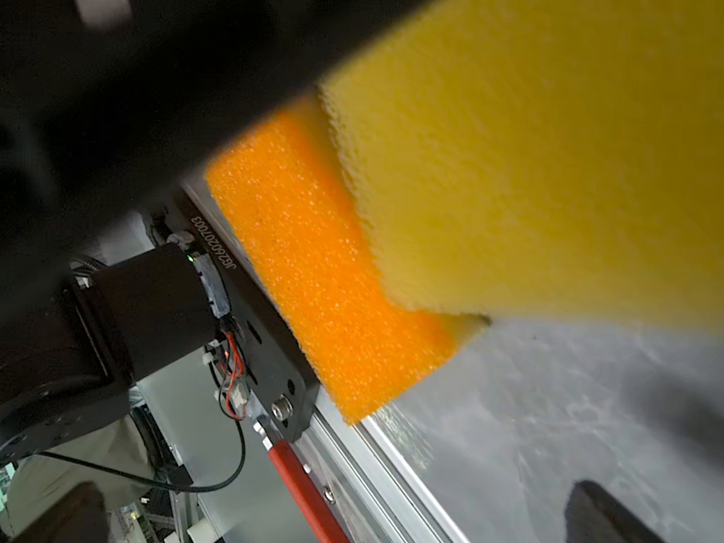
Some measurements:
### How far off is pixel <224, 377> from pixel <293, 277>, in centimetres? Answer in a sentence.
The distance separating pixel <293, 277> and pixel <224, 377> is roughly 19.2 cm.

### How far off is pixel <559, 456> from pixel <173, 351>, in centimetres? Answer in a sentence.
The distance separating pixel <173, 351> and pixel <559, 456> is roughly 20.2 cm.

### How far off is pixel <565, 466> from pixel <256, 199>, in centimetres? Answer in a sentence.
The distance separating pixel <256, 199> and pixel <565, 466> is roughly 12.3 cm.

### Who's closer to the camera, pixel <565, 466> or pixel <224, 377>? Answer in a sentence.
Pixel <565, 466> and pixel <224, 377> differ in depth, and the closer of them is pixel <565, 466>.

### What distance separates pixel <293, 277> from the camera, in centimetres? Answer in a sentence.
In camera coordinates, pixel <293, 277> has a depth of 16.8 cm.

